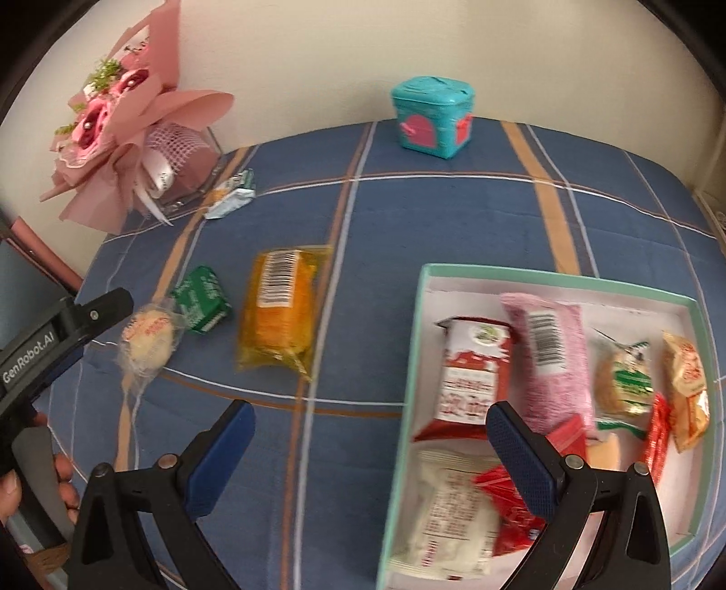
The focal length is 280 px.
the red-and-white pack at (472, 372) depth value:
6 inches
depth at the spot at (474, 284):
7 inches
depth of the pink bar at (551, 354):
5 inches
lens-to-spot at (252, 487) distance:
7 inches
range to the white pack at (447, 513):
5 inches
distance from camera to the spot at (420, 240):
9 inches
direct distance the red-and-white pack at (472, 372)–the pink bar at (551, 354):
2 inches
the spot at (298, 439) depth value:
7 inches
